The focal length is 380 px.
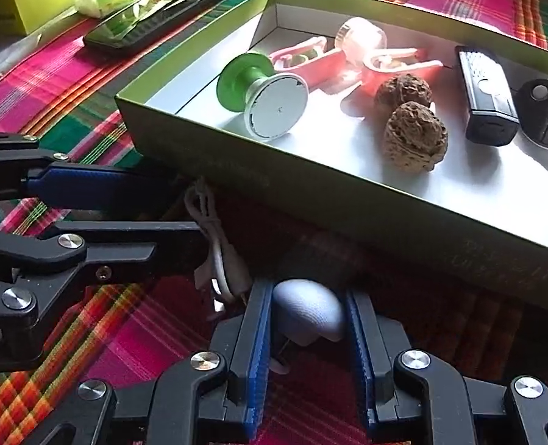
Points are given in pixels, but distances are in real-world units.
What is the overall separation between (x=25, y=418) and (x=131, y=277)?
0.085 m

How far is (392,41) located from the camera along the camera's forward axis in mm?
209

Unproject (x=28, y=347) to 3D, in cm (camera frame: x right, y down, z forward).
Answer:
(-5.5, 2.9, 6.7)

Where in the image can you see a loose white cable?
(216, 249)

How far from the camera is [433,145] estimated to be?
0.453ft

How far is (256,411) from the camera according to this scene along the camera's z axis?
77mm

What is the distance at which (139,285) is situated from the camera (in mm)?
142

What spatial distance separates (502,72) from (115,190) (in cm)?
20.3

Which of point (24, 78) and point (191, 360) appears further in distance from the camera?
point (24, 78)

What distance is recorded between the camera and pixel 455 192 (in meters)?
0.151

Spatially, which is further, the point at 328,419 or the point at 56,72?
the point at 56,72

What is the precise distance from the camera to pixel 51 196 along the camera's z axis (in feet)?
0.427

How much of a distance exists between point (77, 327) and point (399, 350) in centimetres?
12.0

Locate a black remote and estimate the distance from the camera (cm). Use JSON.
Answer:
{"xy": [487, 93], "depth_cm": 15.5}

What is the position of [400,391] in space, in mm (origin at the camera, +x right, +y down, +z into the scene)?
(27, 38, 74)

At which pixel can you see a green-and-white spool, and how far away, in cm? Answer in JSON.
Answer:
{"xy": [264, 97], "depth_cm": 15.4}

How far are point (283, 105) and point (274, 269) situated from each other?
74 millimetres

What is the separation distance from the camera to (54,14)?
0.345 m

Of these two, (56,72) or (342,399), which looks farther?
(56,72)

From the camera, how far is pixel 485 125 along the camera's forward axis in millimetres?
151

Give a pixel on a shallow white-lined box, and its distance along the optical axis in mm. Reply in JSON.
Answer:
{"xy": [368, 237], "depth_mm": 135}
